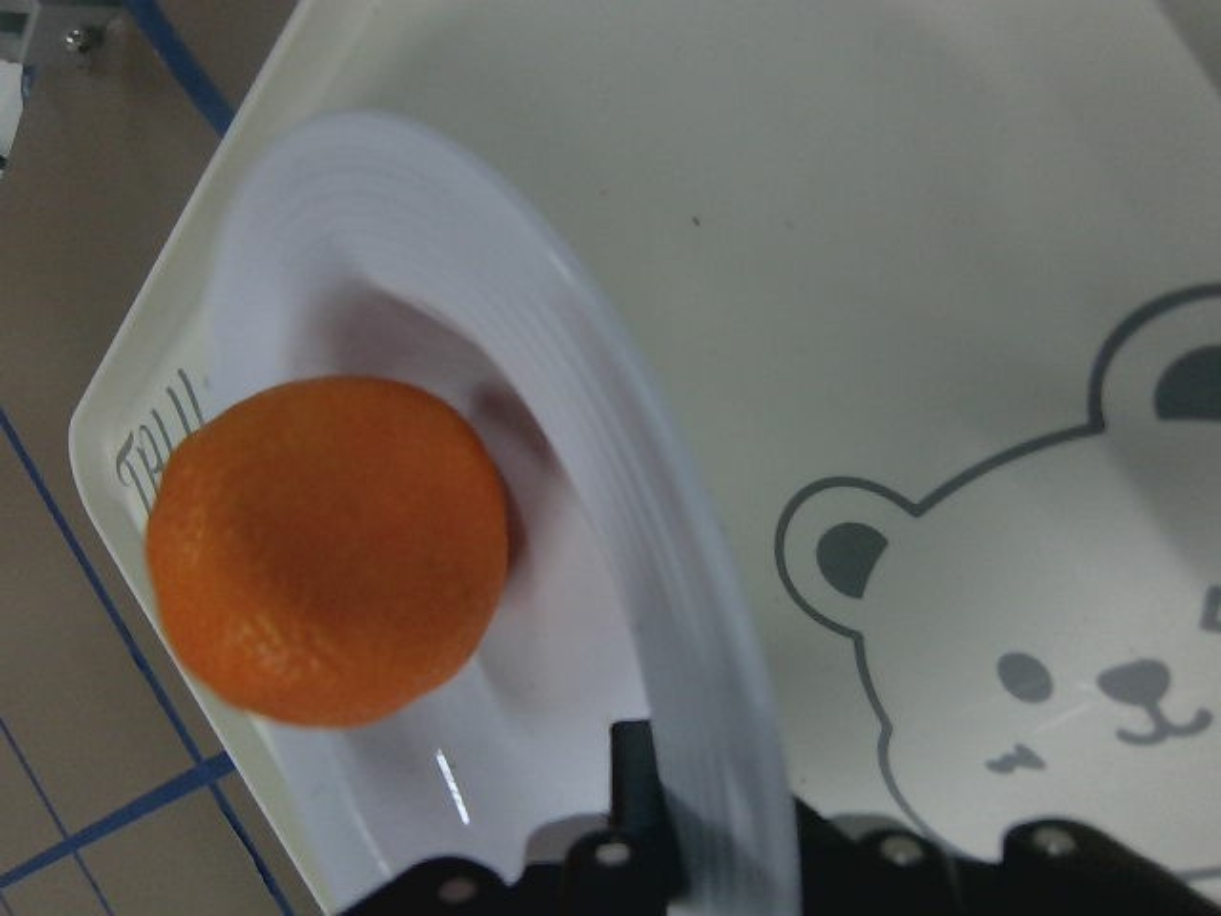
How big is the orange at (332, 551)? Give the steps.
Actual span ≈ 5.8 cm
Edges: (147, 551), (506, 551)
Span in the image = 506 − 147 = 359 px
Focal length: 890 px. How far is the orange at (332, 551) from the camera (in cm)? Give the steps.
Distance = focal length × actual span / span in the image = 890 × 5.8 / 359 = 14.4 cm
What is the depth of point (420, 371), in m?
0.181
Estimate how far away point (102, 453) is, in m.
0.350
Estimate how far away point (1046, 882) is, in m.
0.102
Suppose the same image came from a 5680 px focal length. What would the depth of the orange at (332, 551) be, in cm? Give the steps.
Distance = focal length × actual span / span in the image = 5680 × 5.8 / 359 = 91.8 cm
